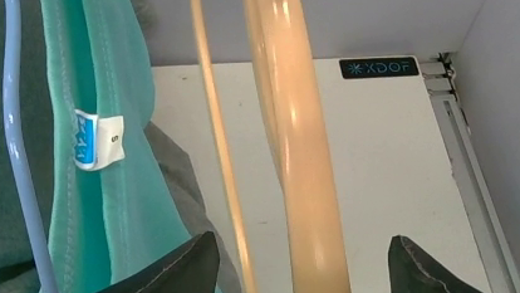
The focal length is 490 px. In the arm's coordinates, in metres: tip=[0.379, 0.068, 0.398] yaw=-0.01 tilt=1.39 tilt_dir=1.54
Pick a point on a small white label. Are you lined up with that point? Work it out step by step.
Small white label: at (101, 136)
Where the gripper would land if lowered straight down: (302, 245)
Gap right in the image ≈ -0.085 m
Gap up in the image ≈ 0.062 m
Image right, in the arm's axes = (cos(yaw), sin(yaw)) = (cos(-0.01), sin(-0.01)) = (1.000, -0.010)
Image up, in the arm's axes = (-sin(yaw), cos(yaw)) = (0.010, 1.000)
Move = gap right · image right + gap up · image up = -0.085 · (1.000, -0.010) + 0.062 · (0.010, 1.000) = (-0.084, 0.063) m
Goal = tip + move = (0.379, 0.068) + (-0.084, 0.063) = (0.295, 0.131) m
Length of the move = √((-0.084)² + 0.063²) = 0.105 m
Lined up (within 0.02 m)? 0.105 ≥ 0.02, so no
